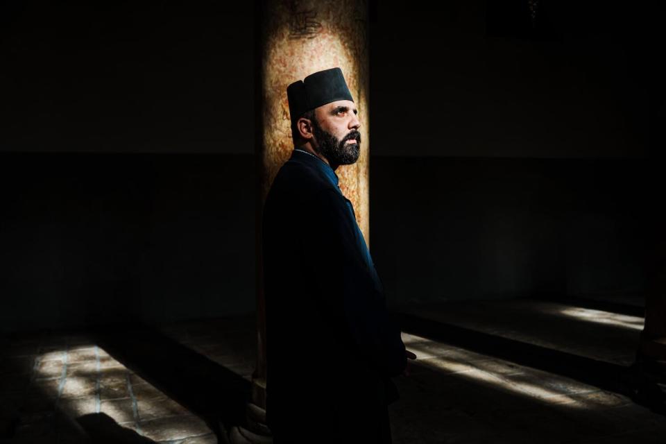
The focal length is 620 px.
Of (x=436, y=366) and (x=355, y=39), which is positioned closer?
(x=355, y=39)

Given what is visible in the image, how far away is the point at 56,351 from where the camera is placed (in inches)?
224

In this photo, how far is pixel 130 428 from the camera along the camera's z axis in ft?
12.5

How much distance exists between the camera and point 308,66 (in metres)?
3.04

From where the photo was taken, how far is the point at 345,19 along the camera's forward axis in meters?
3.06

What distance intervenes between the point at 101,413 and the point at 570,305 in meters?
5.93

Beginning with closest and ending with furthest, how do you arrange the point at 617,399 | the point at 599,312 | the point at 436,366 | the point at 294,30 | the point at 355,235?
the point at 355,235, the point at 294,30, the point at 617,399, the point at 436,366, the point at 599,312

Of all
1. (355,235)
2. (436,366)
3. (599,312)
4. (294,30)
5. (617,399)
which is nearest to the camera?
(355,235)

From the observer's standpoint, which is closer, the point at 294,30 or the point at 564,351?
the point at 294,30

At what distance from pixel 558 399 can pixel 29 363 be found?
4267 millimetres

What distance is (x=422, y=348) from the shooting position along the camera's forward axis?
19.0 feet

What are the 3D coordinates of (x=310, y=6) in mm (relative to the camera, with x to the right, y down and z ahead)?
(-110, -1056, 3031)

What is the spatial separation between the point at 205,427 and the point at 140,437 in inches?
15.2

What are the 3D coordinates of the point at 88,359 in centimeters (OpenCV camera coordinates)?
(-215, 121, 545)

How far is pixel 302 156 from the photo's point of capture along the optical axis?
192 cm

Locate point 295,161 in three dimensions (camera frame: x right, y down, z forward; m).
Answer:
(-0.11, -0.19, 1.90)

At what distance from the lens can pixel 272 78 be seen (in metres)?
3.14

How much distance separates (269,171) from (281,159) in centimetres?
10

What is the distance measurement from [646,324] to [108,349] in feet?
15.0

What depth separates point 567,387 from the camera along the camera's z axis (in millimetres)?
4582

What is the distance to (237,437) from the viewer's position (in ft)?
11.5

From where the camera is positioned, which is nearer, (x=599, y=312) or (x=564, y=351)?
(x=564, y=351)

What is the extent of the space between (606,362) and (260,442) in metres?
3.32
